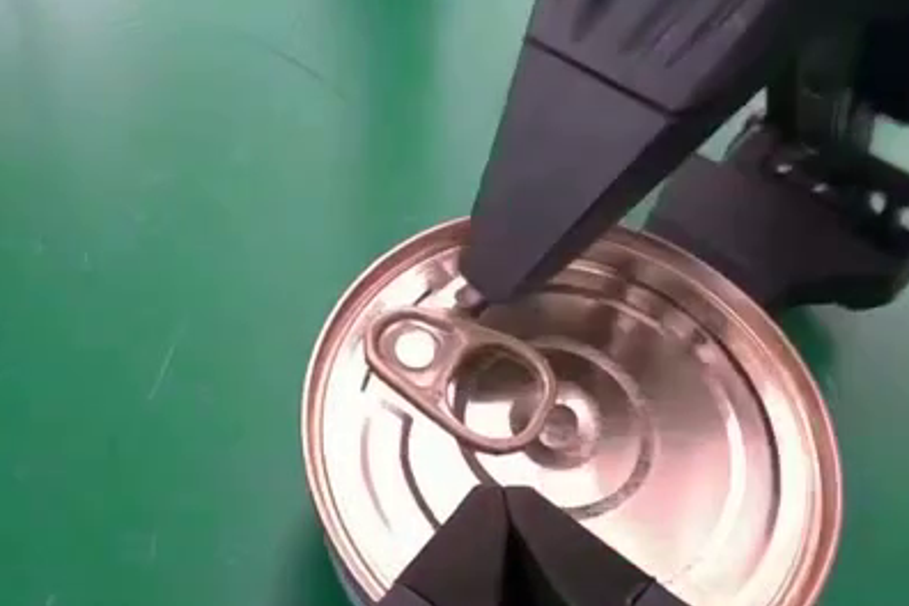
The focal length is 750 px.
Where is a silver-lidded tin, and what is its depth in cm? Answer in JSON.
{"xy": [659, 425], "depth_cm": 12.0}
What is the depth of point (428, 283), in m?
0.12
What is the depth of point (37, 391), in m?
0.12
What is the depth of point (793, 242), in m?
0.15
